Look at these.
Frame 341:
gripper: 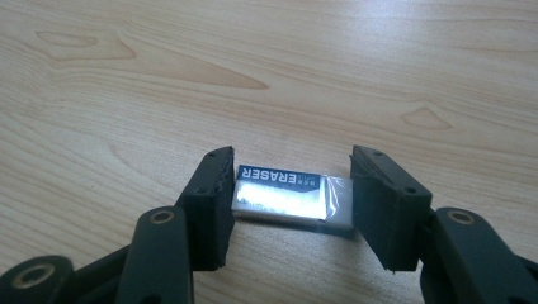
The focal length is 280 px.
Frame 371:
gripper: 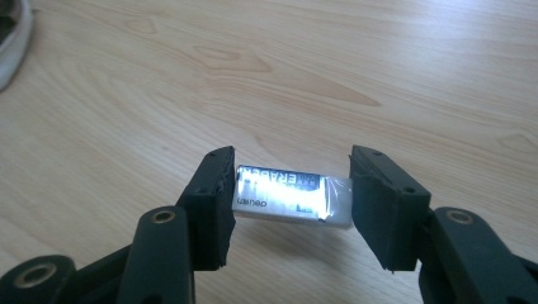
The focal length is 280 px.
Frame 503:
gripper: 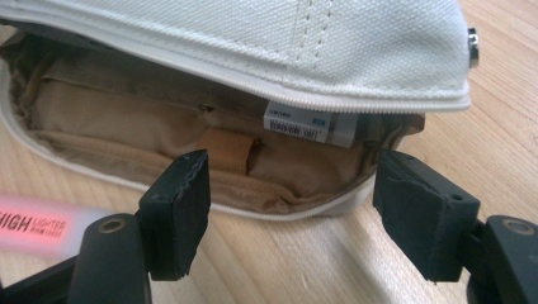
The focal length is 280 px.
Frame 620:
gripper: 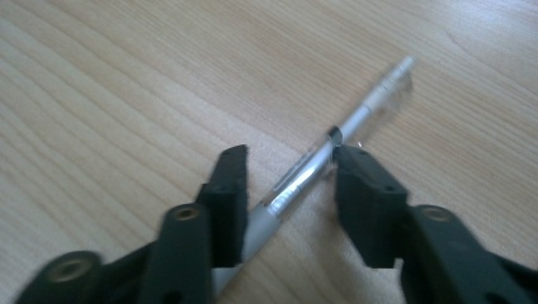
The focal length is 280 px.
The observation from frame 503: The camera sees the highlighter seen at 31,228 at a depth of 12.6 cm.
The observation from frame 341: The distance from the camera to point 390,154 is 11.6 cm.
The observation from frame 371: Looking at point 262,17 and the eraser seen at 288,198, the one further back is point 262,17.
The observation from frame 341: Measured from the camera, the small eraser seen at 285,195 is 8.7 cm away.
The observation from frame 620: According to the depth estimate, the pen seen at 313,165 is 9.7 cm from the camera.
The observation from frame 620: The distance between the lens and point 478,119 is 12.2 cm.
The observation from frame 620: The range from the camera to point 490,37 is 13.8 cm.
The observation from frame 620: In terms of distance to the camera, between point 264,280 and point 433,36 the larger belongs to point 433,36.
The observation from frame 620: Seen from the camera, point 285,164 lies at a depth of 11.6 cm.
